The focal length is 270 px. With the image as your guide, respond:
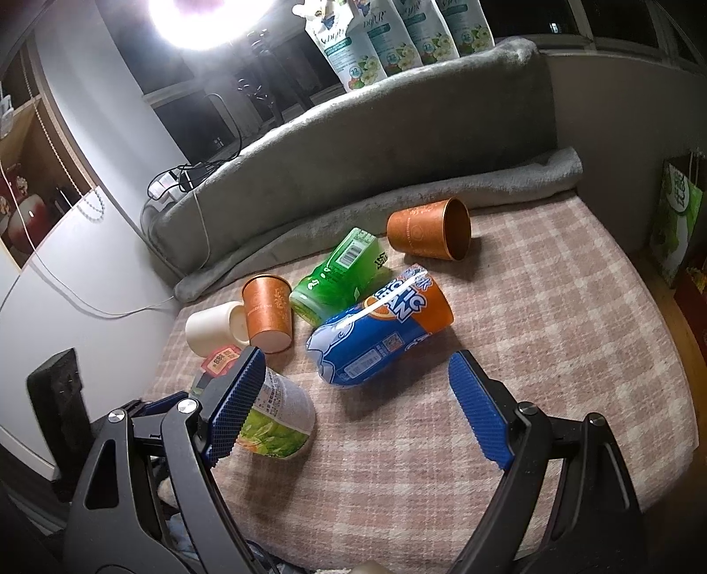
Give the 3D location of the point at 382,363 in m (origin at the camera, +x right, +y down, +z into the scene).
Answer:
(0.024, 0.072, 0.225)

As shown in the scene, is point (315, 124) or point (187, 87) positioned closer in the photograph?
point (315, 124)

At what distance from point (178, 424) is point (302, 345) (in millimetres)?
264

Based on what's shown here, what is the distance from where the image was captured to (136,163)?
52.6 cm

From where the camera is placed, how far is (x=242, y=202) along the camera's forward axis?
1.455 ft

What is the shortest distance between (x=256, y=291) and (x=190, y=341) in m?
0.142

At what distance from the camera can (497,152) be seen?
1.041 ft

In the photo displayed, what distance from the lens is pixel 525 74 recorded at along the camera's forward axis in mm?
224

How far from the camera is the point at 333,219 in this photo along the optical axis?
0.409m

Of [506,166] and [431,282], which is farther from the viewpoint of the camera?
[506,166]

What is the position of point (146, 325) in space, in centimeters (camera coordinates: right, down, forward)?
(-51.5, 11.4, 52.4)

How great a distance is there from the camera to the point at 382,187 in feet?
1.288

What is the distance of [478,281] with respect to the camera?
0.882ft

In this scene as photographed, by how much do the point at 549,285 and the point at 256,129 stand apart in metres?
1.239

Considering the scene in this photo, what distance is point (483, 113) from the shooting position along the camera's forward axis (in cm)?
28.3

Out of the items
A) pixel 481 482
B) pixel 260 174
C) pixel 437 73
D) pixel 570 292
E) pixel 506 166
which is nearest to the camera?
pixel 481 482

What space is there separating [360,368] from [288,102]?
120.7 cm
